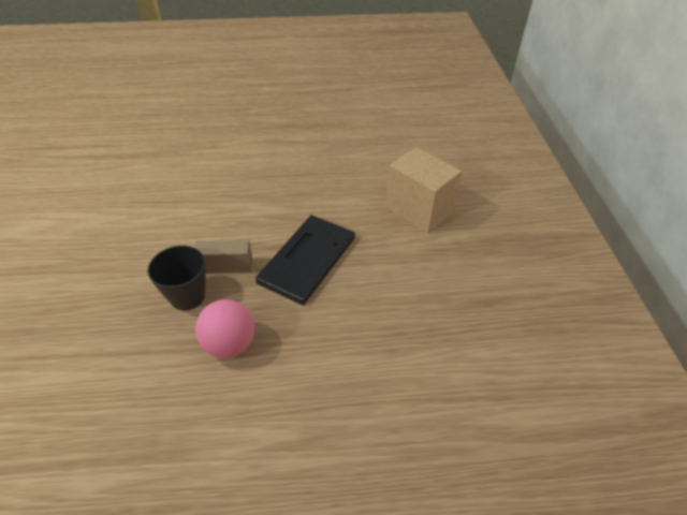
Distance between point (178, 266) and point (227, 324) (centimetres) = 12.1
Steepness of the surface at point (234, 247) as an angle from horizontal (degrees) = 0
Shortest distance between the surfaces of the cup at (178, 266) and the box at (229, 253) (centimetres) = 0.8
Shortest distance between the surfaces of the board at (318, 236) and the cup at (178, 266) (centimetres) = 5.3
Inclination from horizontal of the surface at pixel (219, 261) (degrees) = 90
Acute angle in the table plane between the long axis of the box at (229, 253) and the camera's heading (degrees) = 87
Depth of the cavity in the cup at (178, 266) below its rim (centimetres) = 5.0
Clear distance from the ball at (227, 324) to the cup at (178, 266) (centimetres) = 2.8
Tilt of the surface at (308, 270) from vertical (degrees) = 90
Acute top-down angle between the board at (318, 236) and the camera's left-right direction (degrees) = 61
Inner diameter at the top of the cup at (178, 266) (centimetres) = 5.4
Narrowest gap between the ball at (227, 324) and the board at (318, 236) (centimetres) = 5.1
